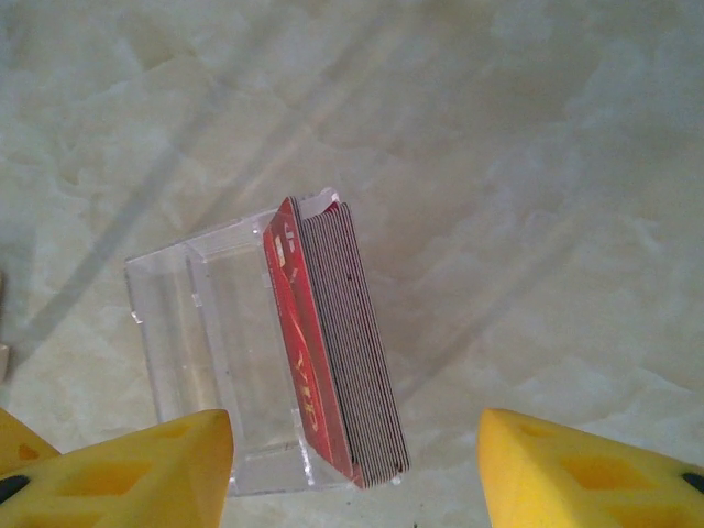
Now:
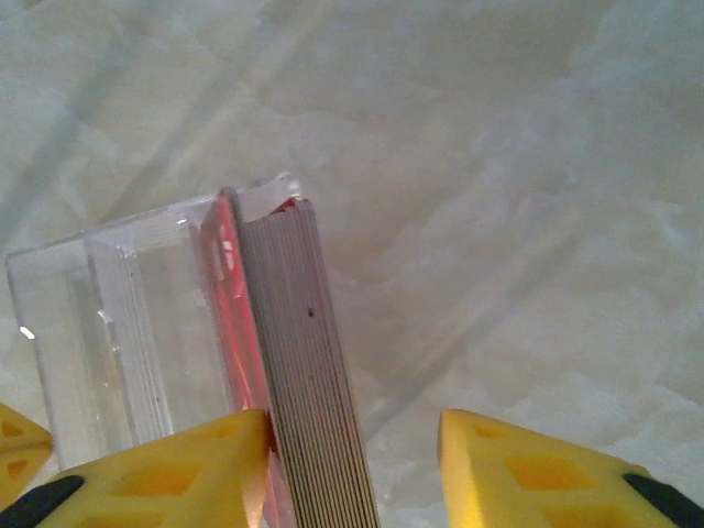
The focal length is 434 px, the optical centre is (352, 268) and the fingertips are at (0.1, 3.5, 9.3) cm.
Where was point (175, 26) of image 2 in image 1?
[257, 83]
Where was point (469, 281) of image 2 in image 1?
[483, 280]
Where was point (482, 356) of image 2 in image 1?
[494, 342]
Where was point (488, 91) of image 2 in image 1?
[500, 132]
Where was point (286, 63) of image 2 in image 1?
[340, 110]
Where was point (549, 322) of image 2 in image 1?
[549, 315]
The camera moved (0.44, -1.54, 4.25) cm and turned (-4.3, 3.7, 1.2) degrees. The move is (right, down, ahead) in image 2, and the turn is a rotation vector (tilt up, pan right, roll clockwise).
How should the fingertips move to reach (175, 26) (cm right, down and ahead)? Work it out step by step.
In image 1: (257, 83)
Lens distortion: small
With the camera's turn undone = (257, 83) rotated by (4.3, -3.7, -1.2) degrees = (219, 42)
Disparity in x = 219 - 175 = 44 px
Pixels from centre = 219 - 352 = -133 px
Depth = (focal length * move right - pixels from centre * move ahead) / disparity = (434 * 0.44 - (-133) * 4.25) / 44 = (190.96 - (-565.25)) / 44 = 756.21 / 44 = 17.2 cm
Right of the camera = (x - centre x) * depth / focal length = (175 - 352) * 17.2 / 434 = -7.0 cm
Down from the camera = (y - centre y) * depth / focal length = (26 - 268) * 17.2 / 434 = -9.6 cm
From the fingertips = (right, down, depth) - fingertips = (-7.0, -9.6, 17.2) - (0.1, 3.5, 9.3) = (-7.1, -13.1, 7.9) cm
Between the fingers? no
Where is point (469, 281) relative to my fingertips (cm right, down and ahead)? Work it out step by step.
In image 1: (483, 280)
Lens distortion: small
With the camera's turn undone = (483, 280) rotated by (4.3, -3.7, -1.2) degrees = (453, 245)
Disparity in y = 245 - 281 = -36 px
Pixels from centre = 245 - 268 = -23 px
Depth = (focal length * move down - pixels from centre * move ahead) / disparity = (434 * (-1.54) - (-23) * 4.25) / (-36) = (-668.36 - (-97.75)) / (-36) = -570.61 / (-36) = 15.9 cm
Right of the camera = (x - centre x) * depth / focal length = (469 - 352) * 15.9 / 434 = 4.3 cm
Down from the camera = (y - centre y) * depth / focal length = (281 - 268) * 15.9 / 434 = 0.5 cm
From the fingertips = (right, down, depth) - fingertips = (4.3, 0.5, 15.9) - (0.1, 3.5, 9.3) = (4.2, -3.0, 6.6) cm
Between the fingers? no
